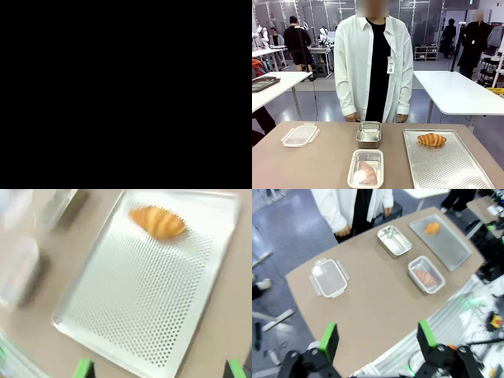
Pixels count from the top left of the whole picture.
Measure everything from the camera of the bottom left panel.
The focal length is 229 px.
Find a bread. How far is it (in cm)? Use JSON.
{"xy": [157, 221], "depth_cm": 44.1}
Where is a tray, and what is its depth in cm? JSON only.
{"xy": [147, 306], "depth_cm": 43.5}
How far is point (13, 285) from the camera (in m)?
0.59
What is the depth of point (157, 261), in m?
0.46
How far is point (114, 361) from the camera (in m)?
0.41
